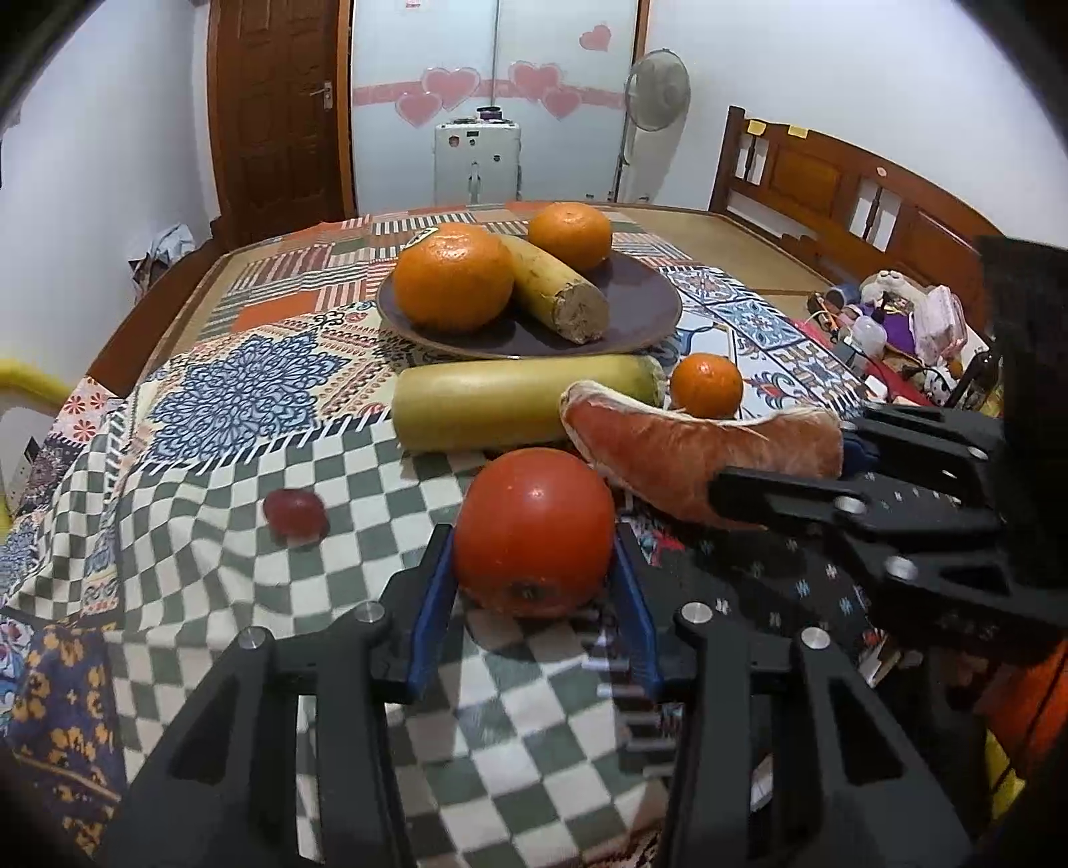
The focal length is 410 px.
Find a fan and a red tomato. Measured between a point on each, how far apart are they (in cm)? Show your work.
Fan: at (661, 91), depth: about 126.6 cm
Red tomato: at (535, 525), depth: about 9.7 cm
Gap across the image: about 159.6 cm
Depth gap = 126.6 - 9.7 = 116.9 cm
Total distance = sqrt(gap across the image^2 + depth gap^2) = sqrt(159.6^2 + 116.9^2) = 197.8 cm
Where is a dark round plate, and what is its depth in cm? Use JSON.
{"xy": [643, 300], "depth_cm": 26.1}
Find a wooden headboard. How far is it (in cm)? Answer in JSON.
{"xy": [836, 188], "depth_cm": 91.2}
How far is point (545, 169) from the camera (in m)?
1.874
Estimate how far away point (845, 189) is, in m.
0.887
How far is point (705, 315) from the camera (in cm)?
29.0
